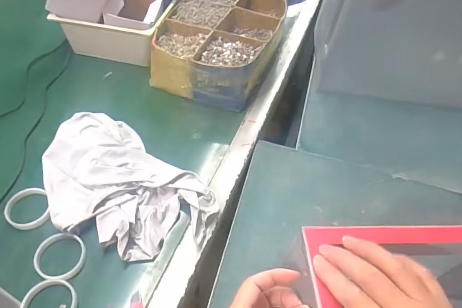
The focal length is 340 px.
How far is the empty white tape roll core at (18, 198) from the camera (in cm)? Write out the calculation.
Edge pixels: (3, 212), (49, 212)
Actual size ≈ 8.7 cm
Size in the image = 49 - 3 = 46 px
Depth = focal length × actual size / size in the image = 340 × 8.7 / 46 = 64.3 cm
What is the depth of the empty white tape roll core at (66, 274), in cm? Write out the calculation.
Edge pixels: (33, 256), (86, 256)
Actual size ≈ 9.0 cm
Size in the image = 86 - 33 = 53 px
Depth = focal length × actual size / size in the image = 340 × 9.0 / 53 = 57.7 cm
